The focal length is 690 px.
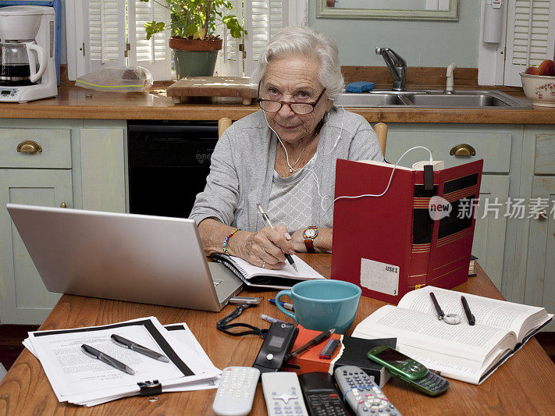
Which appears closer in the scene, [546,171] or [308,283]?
[308,283]

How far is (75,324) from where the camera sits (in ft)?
3.76

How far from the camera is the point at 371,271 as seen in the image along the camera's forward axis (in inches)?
50.5

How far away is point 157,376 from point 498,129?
6.42 feet

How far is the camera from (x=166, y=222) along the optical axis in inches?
41.3

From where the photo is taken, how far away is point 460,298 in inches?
47.3

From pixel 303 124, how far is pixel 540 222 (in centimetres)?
129

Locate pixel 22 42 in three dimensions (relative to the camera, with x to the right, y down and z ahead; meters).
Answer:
(-0.97, -0.63, 2.64)

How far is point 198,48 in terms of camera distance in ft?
9.60

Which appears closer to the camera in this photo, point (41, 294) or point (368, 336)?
point (368, 336)

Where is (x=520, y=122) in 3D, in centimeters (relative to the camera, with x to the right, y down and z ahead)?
(90, -31, 253)

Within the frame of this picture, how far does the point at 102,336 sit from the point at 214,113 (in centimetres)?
155

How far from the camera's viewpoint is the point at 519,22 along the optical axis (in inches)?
120

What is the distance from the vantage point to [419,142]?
256cm

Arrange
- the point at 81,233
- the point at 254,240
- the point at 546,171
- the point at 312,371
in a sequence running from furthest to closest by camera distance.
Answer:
the point at 546,171 > the point at 254,240 > the point at 81,233 > the point at 312,371

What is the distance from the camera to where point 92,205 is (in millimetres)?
2646

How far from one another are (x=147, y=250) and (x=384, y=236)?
0.43 m

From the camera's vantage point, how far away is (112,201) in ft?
8.66

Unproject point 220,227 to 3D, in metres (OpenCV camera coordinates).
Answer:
(-0.14, 0.05, 1.63)

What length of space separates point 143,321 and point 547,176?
6.37 ft

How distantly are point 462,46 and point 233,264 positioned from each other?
2.19 meters

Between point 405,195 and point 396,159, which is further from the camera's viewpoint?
point 396,159

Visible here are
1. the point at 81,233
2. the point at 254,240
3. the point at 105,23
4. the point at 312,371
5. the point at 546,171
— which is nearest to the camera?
the point at 312,371
